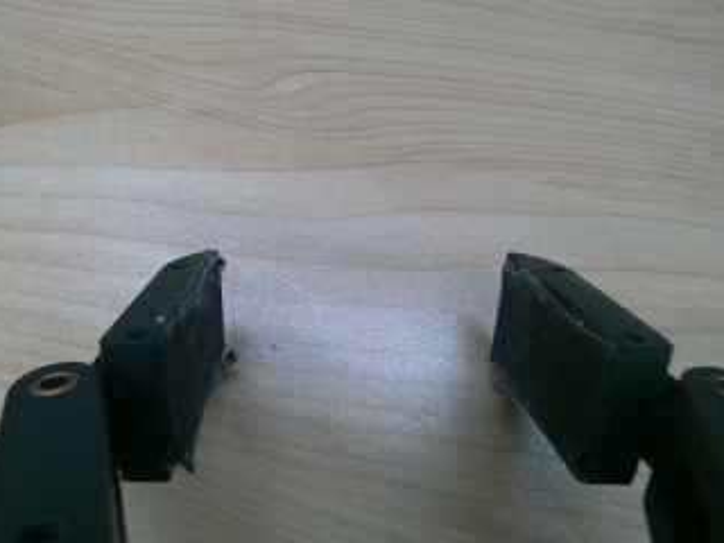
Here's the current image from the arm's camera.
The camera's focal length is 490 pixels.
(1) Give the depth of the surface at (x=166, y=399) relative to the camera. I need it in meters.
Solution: Around 0.065m.
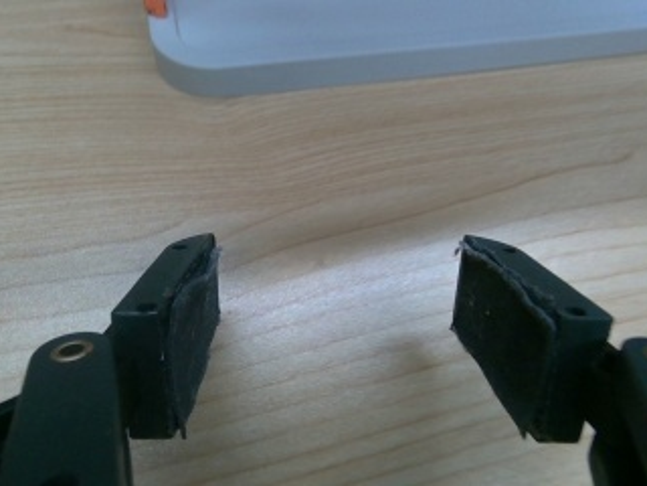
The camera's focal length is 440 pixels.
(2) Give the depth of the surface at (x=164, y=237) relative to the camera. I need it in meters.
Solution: Around 0.121m.
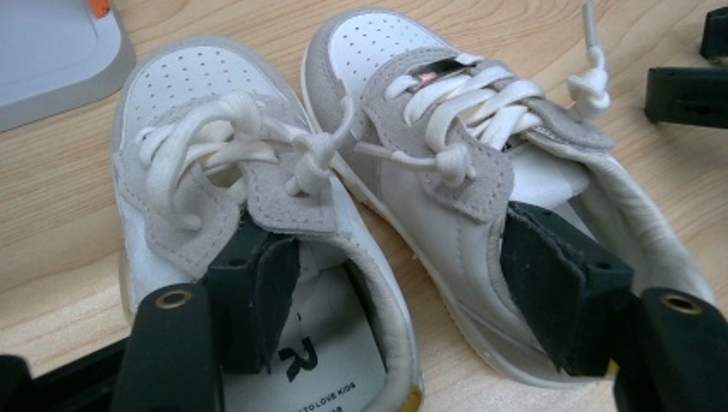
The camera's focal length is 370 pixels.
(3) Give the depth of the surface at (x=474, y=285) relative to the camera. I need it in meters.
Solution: Around 0.088m.
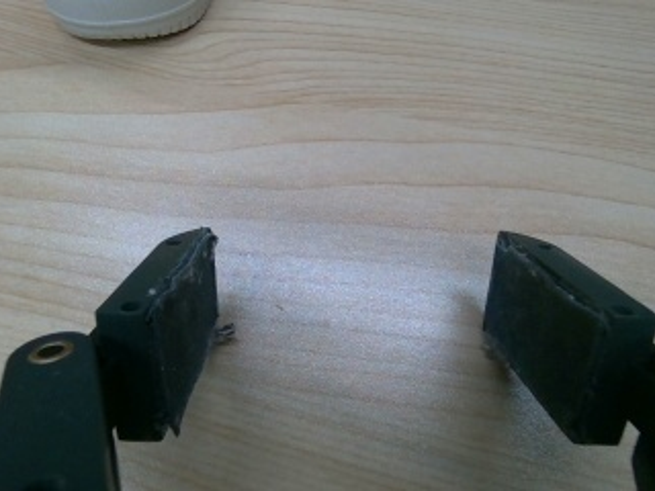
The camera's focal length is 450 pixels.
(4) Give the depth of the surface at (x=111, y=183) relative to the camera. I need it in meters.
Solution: Around 0.123m.
